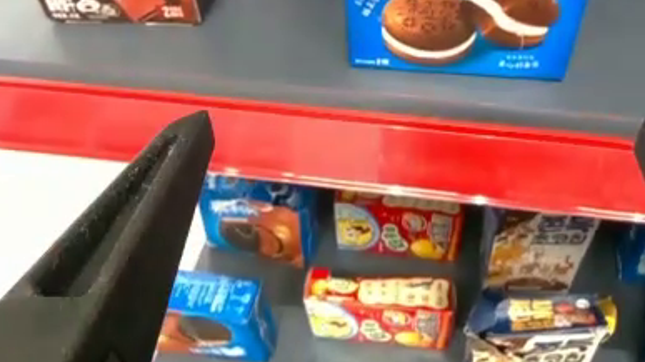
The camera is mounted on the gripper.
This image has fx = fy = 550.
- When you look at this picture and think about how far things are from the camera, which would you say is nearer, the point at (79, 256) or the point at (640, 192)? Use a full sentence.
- The point at (79, 256) and the point at (640, 192) differ in depth, and the closer of them is the point at (79, 256).
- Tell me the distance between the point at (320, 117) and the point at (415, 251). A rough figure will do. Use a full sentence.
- The 3D distance between the point at (320, 117) and the point at (415, 251) comes to 0.43 metres.
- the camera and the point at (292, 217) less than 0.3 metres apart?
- nope
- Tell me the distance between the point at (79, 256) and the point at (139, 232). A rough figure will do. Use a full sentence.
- The vector from the point at (79, 256) to the point at (139, 232) has a length of 0.01 metres.
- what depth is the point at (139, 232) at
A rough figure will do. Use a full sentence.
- From where the picture was taken, the point at (139, 232) is about 0.09 metres away.
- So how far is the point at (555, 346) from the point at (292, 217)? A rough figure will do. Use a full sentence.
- A string stretched from the point at (555, 346) to the point at (292, 217) would measure 0.31 metres.
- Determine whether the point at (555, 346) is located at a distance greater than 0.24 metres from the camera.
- yep
